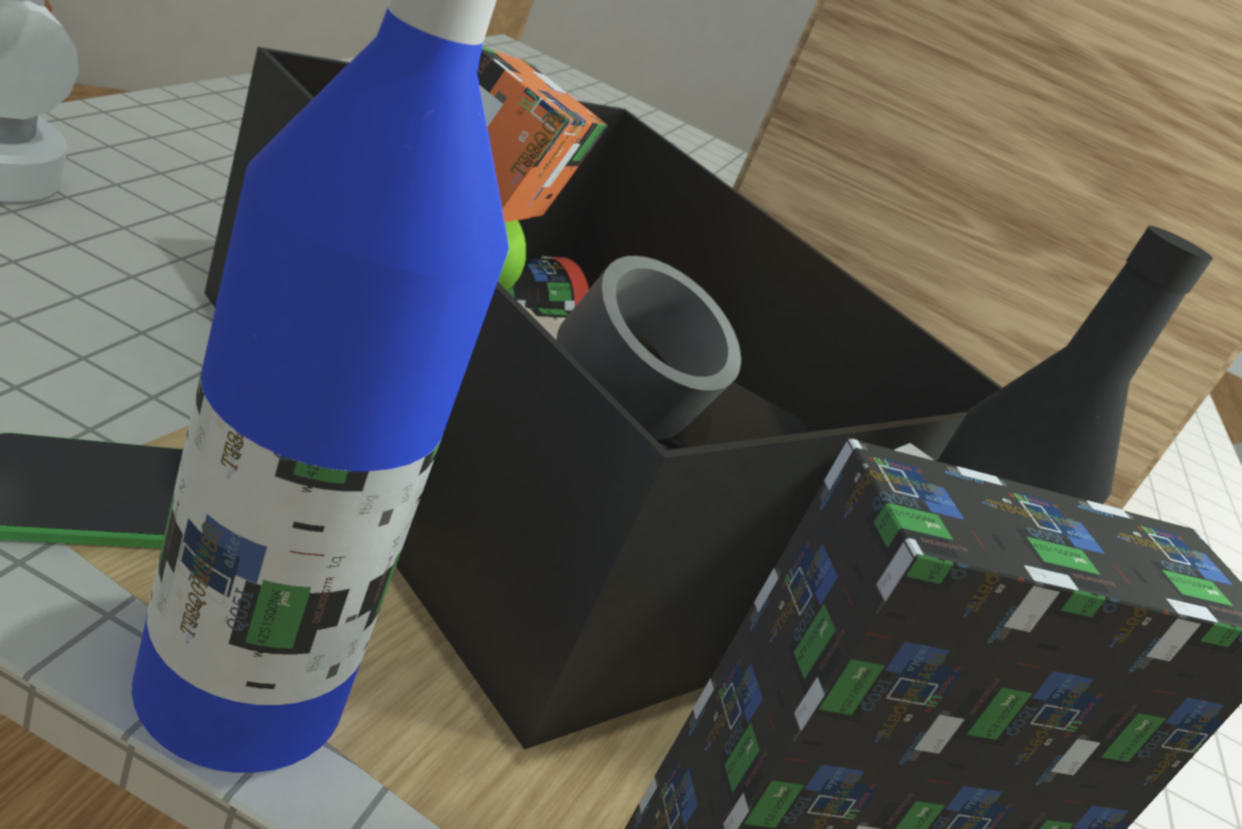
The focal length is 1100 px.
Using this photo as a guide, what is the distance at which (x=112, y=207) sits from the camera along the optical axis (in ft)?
2.56

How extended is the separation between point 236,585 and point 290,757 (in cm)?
9.8

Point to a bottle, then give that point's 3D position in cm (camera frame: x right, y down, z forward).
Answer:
(323, 394), at (-9.5, -0.6, 35.2)

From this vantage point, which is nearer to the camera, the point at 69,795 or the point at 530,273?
the point at 530,273

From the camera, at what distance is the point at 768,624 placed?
0.40m

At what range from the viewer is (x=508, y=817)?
47.1 centimetres

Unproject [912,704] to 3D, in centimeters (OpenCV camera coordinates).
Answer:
(9.7, 9.6, 36.6)

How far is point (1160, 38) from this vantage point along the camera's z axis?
81.5cm

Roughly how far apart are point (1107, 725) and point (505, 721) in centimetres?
26.2

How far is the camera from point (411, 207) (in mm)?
332

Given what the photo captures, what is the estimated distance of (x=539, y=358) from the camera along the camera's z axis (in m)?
0.48

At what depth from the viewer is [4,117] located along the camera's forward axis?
2.347 feet

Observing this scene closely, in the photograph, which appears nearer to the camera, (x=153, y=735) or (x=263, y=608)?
(x=263, y=608)

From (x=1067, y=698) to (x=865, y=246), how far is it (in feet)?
2.00

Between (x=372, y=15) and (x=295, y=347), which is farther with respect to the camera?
(x=372, y=15)

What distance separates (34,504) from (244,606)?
0.583ft

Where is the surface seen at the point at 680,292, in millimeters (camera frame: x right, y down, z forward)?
(35, -71, 642)

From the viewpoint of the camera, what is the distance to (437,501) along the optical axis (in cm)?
54.5
